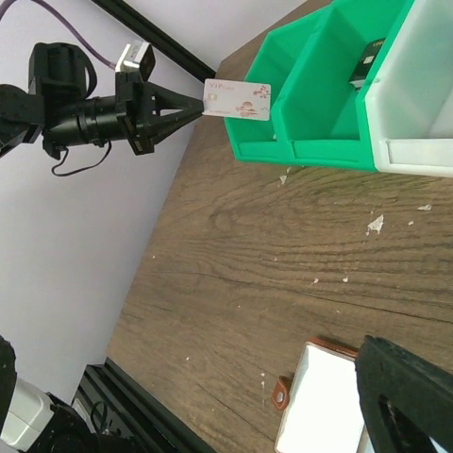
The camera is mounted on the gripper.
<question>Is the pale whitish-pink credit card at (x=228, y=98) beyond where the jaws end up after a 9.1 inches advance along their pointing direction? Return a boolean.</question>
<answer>True</answer>
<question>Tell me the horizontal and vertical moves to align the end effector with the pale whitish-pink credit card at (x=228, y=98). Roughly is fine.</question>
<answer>Roughly 2 inches right and 1 inch up.</answer>
